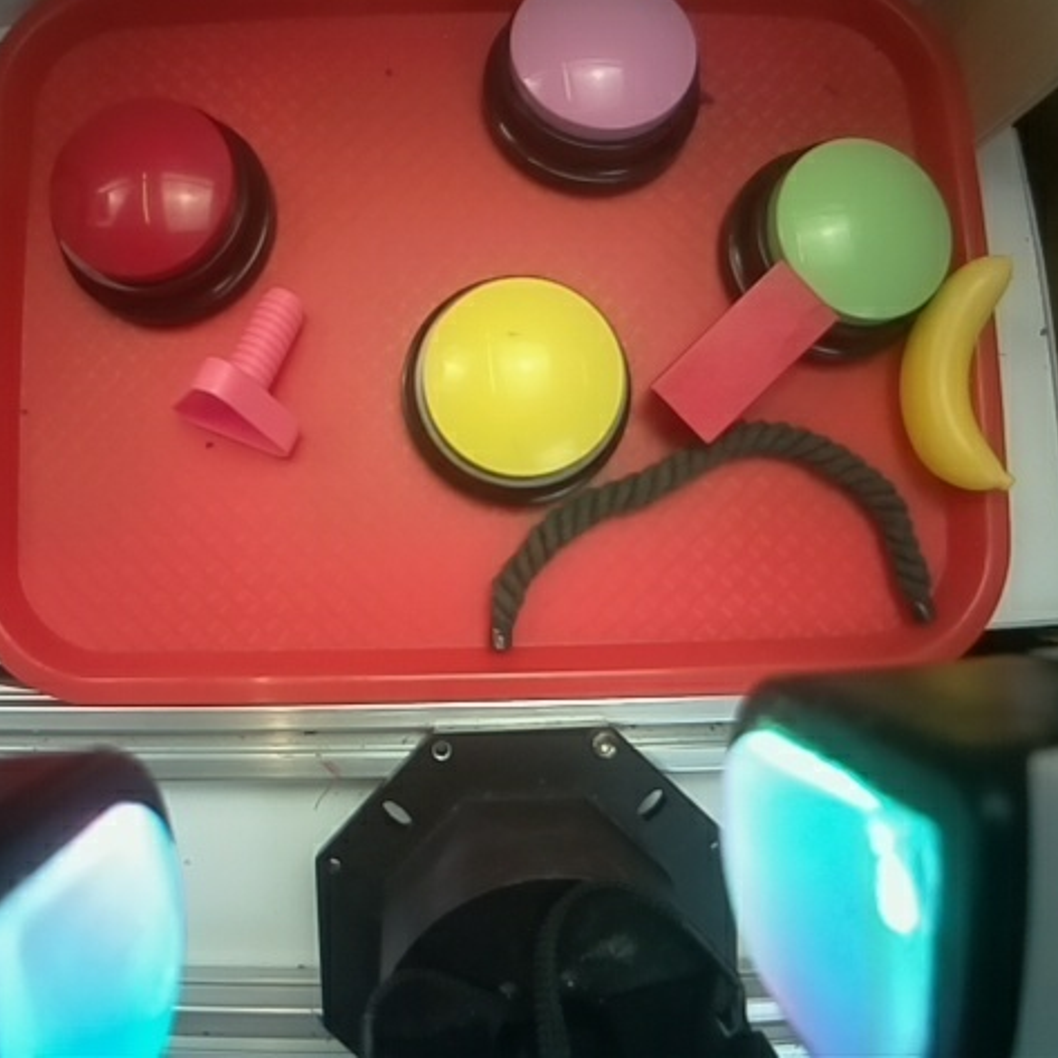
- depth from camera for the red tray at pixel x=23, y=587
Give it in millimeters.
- About 296 mm.
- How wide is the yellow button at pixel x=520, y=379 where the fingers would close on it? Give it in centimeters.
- 8.1 cm, roughly.
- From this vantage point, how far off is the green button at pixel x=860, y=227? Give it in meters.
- Depth: 0.269 m.
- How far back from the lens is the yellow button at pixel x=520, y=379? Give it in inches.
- Looks like 10.5 in.
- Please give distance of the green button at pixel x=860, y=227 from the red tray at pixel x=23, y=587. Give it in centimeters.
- approx 35.8 cm
